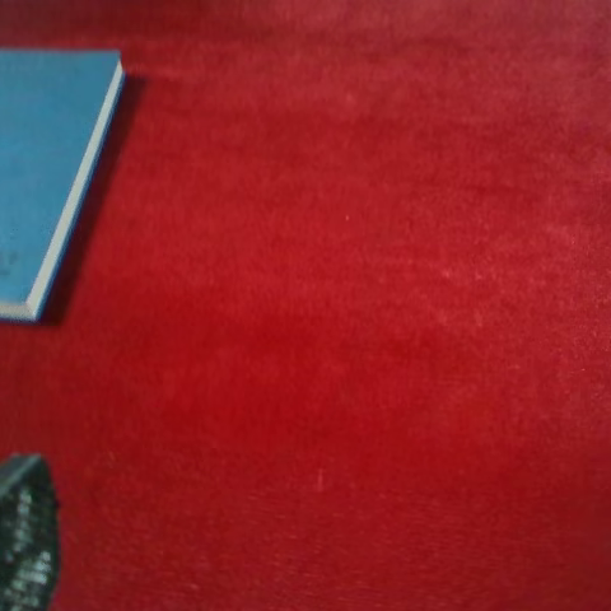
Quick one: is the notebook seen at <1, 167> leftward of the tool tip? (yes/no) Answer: yes
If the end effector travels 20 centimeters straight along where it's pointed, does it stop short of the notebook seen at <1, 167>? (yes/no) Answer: yes
